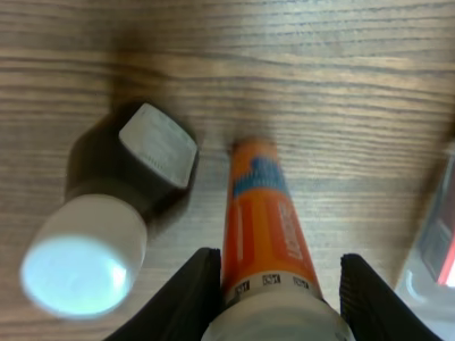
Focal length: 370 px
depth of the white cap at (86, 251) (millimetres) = 98
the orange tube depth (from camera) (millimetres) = 89
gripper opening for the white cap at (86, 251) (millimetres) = 28
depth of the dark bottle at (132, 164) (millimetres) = 134
